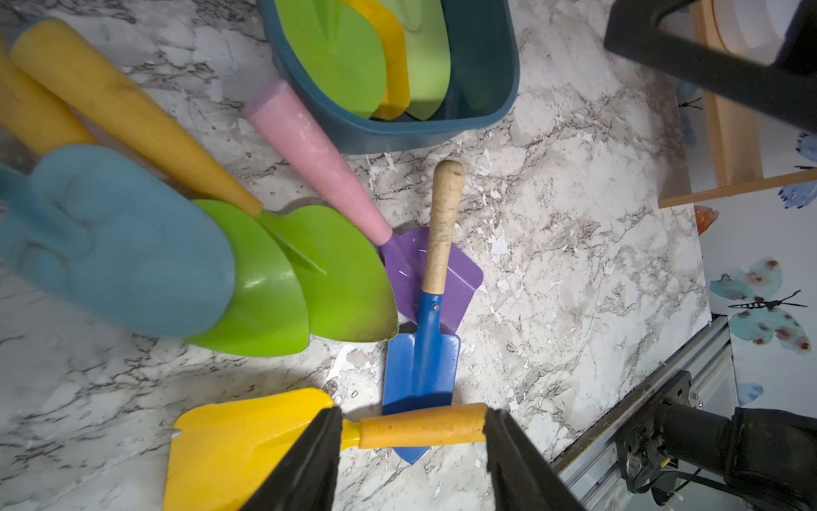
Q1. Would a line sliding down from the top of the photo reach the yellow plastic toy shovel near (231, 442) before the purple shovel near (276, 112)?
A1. no

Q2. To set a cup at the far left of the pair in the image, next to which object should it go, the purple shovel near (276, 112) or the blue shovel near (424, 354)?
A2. the purple shovel

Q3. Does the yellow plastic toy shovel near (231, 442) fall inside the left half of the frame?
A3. yes

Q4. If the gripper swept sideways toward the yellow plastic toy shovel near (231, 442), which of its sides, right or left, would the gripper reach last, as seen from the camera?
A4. left

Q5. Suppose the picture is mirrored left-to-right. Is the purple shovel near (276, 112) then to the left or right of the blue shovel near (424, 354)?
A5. right

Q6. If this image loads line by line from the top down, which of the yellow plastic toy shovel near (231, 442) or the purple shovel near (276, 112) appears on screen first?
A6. the purple shovel

